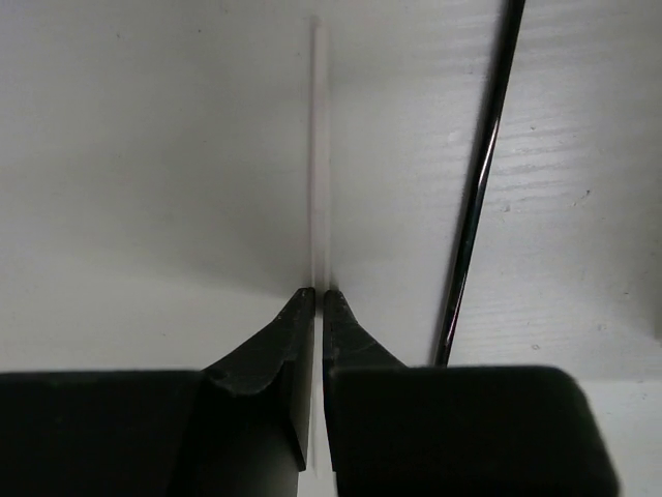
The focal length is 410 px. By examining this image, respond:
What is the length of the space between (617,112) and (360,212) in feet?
0.237

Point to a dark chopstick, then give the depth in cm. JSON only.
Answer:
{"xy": [476, 197], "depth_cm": 11.9}

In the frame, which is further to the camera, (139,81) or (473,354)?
(473,354)

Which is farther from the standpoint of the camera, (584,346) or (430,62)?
(584,346)

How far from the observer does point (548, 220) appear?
12.3cm

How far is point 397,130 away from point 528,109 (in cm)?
3.4

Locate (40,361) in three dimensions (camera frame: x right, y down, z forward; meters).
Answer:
(-0.143, 0.052, 0.195)

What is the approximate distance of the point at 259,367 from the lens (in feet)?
0.257

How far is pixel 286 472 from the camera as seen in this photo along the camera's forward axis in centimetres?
7.1

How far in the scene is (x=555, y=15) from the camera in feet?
0.297

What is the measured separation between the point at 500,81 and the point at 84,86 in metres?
0.111

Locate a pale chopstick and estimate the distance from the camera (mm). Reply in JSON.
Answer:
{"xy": [320, 154], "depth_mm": 116}

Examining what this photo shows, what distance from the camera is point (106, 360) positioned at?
19.0 centimetres

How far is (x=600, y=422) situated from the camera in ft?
0.607

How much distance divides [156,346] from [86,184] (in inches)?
3.16

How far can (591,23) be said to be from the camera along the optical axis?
0.091 meters

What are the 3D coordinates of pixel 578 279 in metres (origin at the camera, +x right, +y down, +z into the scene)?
(0.083, 0.008, 0.135)

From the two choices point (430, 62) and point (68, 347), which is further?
point (68, 347)

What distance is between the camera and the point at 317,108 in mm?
108
